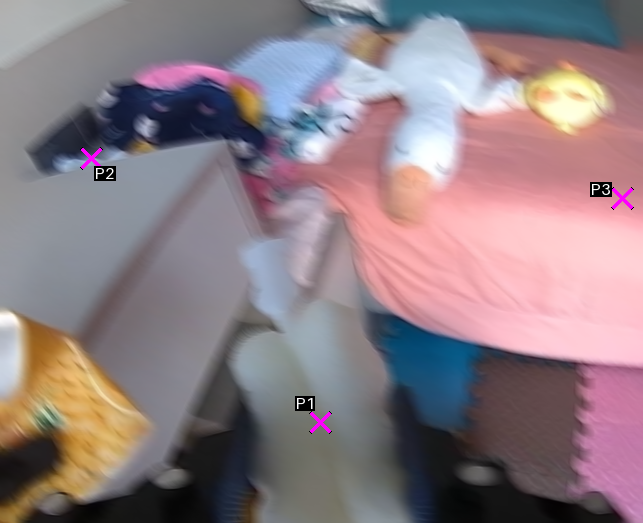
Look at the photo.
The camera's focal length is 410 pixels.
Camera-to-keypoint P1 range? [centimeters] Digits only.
10.5
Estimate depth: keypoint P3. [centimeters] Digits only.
60.4
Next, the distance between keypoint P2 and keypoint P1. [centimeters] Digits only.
76.4
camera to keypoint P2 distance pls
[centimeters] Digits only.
67.3
